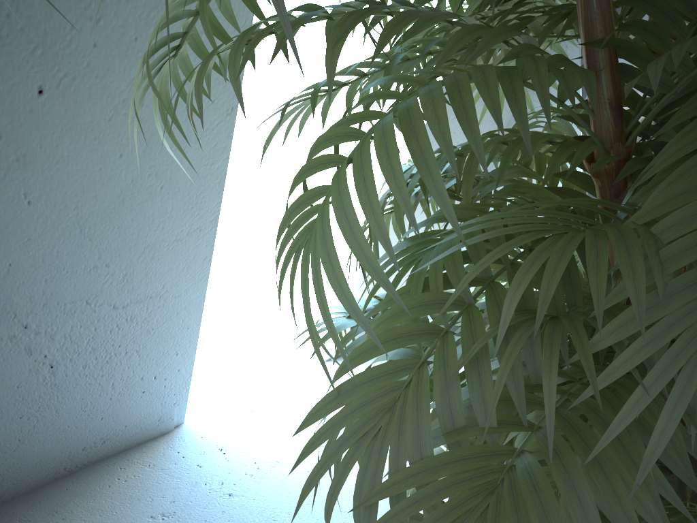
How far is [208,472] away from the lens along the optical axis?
6.62 ft

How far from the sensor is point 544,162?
0.69 meters

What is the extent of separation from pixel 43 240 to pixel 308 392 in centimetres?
140

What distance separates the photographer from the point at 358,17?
0.41 meters

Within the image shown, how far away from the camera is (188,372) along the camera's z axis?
2077 mm

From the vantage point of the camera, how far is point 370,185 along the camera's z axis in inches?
14.2

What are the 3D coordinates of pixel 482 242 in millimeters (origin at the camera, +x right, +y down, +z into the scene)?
(96, -14, 430)

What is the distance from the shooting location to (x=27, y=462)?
190cm

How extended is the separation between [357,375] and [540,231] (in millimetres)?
147

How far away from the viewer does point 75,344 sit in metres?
1.62

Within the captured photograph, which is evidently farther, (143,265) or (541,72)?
(143,265)

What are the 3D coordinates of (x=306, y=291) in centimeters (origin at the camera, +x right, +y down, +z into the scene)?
(-3, 2, 40)

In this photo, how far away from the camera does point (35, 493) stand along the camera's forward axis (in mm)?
2019

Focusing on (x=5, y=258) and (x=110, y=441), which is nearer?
(x=5, y=258)

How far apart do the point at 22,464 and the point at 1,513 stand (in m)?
0.20

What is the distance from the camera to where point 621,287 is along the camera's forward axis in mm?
347

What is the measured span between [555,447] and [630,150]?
0.28 meters

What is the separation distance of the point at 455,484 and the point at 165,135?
112 cm

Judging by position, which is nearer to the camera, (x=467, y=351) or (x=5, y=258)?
(x=467, y=351)

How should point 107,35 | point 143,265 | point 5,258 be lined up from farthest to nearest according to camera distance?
point 143,265
point 5,258
point 107,35

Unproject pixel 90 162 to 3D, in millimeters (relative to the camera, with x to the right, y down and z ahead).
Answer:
(-525, -201, 1226)

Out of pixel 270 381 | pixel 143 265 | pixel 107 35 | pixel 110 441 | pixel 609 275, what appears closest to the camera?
pixel 609 275

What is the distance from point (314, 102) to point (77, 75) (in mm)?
707
